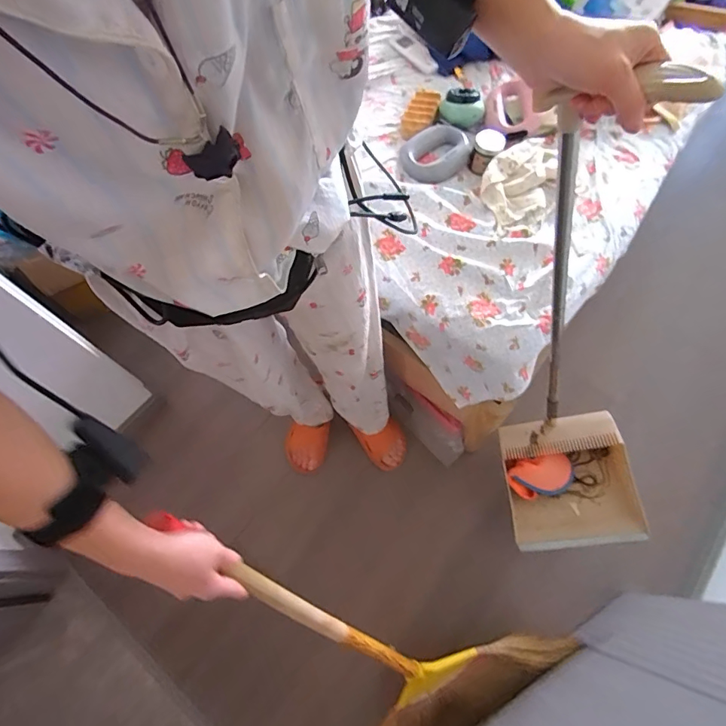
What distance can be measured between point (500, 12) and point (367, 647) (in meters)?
0.784

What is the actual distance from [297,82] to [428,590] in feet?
3.819

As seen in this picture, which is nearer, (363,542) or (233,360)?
(233,360)

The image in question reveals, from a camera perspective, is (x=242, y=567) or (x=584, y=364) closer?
(x=242, y=567)

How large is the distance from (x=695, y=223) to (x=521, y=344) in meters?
1.353

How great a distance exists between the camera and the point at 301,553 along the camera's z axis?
111.2 cm

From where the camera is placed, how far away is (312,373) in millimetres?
1008

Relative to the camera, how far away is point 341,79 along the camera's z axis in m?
0.309

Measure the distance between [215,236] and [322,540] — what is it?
985mm

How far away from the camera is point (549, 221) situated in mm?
861

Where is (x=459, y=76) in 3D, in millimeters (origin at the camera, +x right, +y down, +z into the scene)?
(224, -662, 1045)

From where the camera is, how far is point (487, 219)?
2.847 ft

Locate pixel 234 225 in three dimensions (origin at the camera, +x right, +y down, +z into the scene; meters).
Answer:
(-0.092, -0.098, 0.323)

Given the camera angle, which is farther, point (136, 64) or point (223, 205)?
point (223, 205)

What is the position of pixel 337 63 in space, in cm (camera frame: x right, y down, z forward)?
(-1.7, -19.4, 29.2)

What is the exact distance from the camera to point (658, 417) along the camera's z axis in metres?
1.553

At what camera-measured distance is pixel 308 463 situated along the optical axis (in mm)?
1168

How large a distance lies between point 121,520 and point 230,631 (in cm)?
78.6

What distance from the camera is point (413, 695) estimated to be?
866 mm

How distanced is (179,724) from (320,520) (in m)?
0.497

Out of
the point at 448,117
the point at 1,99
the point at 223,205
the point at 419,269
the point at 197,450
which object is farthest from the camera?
the point at 197,450

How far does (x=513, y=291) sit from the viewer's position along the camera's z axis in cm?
82.4

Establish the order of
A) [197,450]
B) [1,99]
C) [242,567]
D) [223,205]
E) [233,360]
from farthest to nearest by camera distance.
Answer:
[197,450] > [233,360] > [242,567] > [223,205] > [1,99]
